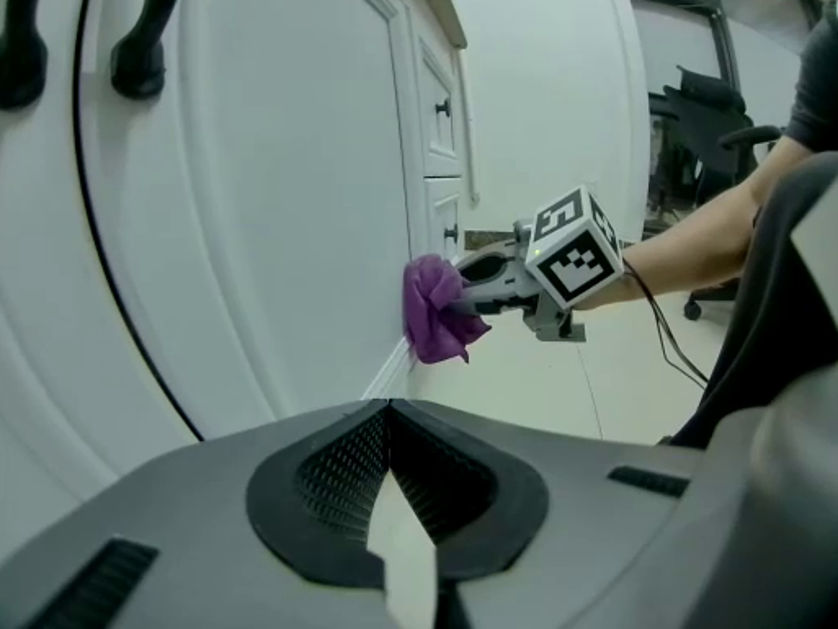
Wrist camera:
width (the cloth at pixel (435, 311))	2.9 inches
